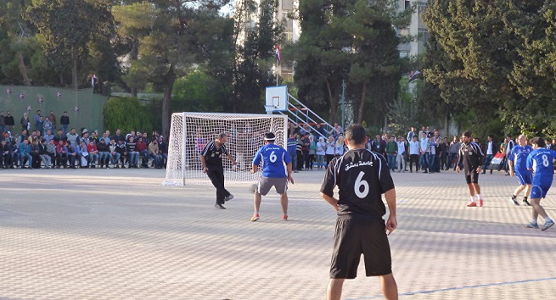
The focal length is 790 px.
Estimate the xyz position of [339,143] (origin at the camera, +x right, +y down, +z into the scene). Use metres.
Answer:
(2.73, -0.28, 35.56)

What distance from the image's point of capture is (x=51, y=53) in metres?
47.3

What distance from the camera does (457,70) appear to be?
4008 centimetres

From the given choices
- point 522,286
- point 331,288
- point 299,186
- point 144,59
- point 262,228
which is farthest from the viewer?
point 144,59

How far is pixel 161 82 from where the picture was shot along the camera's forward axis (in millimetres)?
46293

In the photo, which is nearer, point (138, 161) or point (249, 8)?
point (138, 161)

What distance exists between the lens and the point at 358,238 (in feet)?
21.1

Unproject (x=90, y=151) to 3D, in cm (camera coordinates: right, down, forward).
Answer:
(-816, 6, 3459)

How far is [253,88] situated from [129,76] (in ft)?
31.9

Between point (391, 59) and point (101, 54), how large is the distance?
1809cm

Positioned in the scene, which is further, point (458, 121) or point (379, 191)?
point (458, 121)

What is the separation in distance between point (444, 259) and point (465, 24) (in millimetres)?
30317

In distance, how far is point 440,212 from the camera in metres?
16.7

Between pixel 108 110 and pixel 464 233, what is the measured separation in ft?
109

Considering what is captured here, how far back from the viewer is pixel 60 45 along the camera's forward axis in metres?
47.2

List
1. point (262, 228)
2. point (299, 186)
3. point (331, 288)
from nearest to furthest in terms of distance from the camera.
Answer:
1. point (331, 288)
2. point (262, 228)
3. point (299, 186)

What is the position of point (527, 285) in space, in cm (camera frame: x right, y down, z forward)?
(271, 147, 865)

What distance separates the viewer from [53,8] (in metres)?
46.7

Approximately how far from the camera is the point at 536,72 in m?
36.3

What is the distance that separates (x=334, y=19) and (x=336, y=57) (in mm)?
2288

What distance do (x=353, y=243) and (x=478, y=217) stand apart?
10.00m

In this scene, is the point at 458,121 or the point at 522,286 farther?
the point at 458,121

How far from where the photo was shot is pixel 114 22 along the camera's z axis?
162ft
